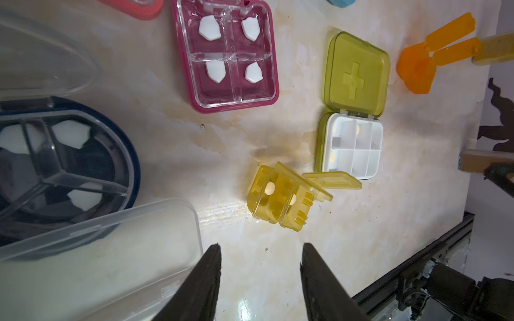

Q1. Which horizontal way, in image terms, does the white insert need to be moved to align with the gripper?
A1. left

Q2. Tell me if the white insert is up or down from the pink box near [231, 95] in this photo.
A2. down

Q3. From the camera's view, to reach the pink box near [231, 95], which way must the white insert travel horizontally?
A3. left

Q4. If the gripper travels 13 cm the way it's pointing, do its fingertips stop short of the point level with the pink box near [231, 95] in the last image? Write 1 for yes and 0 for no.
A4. 0

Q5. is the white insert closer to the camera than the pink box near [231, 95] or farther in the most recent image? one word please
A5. farther

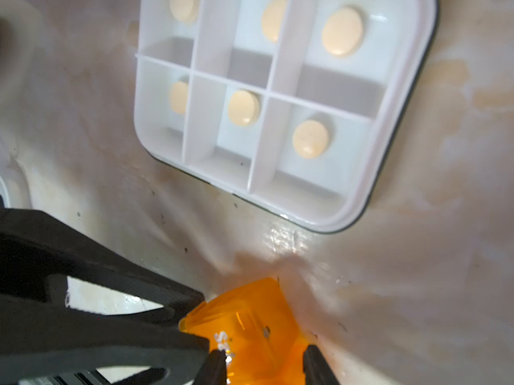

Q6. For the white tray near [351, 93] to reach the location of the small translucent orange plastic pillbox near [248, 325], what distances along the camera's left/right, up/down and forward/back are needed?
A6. 3.3 cm to the left / 7.3 cm down / 1.5 cm forward

